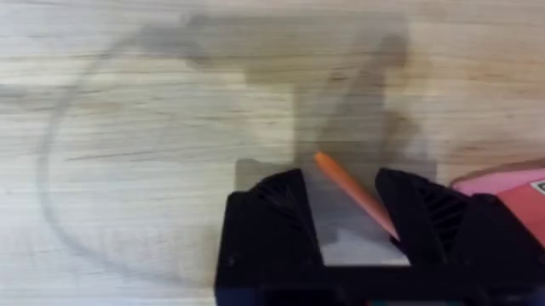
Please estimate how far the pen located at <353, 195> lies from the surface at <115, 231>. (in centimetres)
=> 16.3 cm
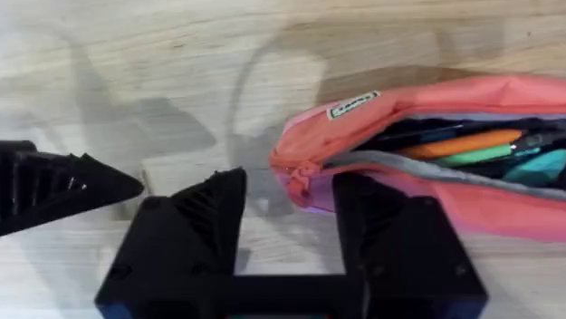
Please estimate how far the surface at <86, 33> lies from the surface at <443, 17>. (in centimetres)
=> 28.3 cm
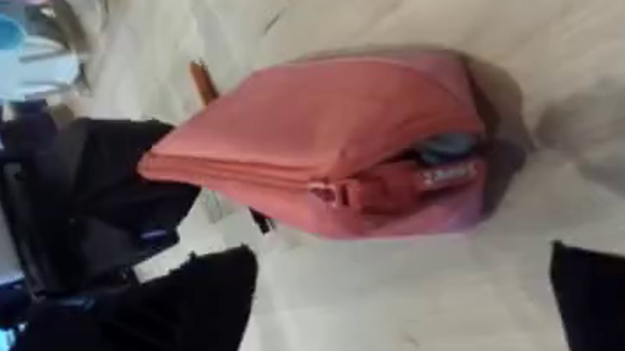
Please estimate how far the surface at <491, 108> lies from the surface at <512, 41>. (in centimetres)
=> 3.2 cm
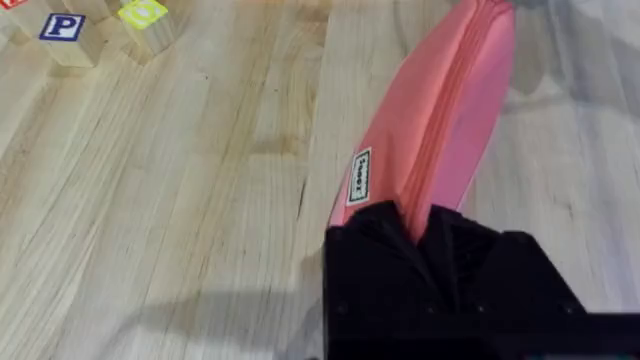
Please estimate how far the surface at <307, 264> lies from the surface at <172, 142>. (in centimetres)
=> 14.4 cm
